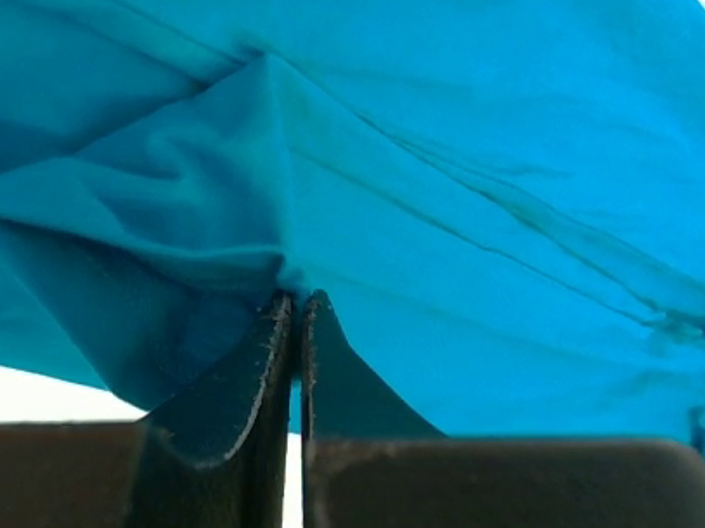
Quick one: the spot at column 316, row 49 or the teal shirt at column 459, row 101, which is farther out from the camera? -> The farther one is the teal shirt at column 459, row 101.
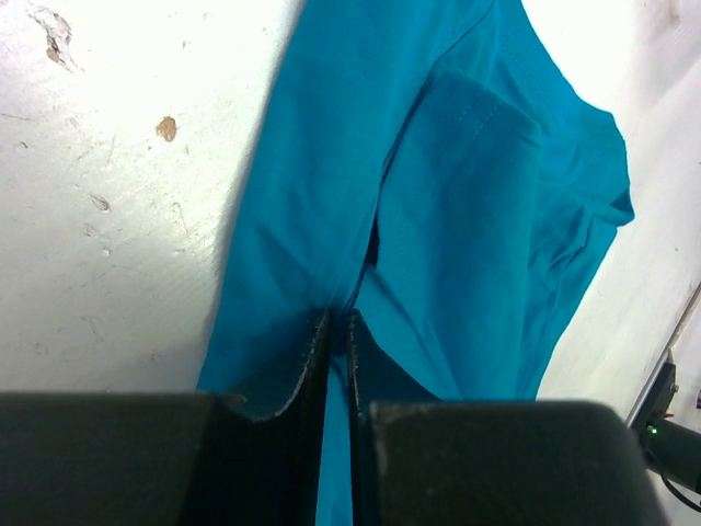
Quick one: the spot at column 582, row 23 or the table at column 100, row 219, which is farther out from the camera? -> The farther one is the spot at column 582, row 23.
